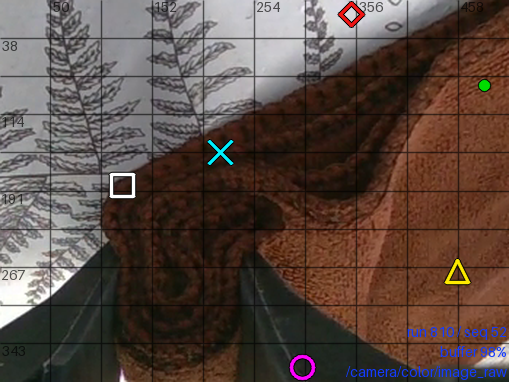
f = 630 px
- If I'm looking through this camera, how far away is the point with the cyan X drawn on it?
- 5.3 in
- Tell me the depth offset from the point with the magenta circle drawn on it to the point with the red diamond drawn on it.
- 2.1 in
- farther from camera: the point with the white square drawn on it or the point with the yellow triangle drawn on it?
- the point with the yellow triangle drawn on it
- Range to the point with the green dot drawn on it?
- 5.8 in
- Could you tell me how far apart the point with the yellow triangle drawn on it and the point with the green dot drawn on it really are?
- 2.9 in
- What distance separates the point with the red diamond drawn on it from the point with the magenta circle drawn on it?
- 3.2 in
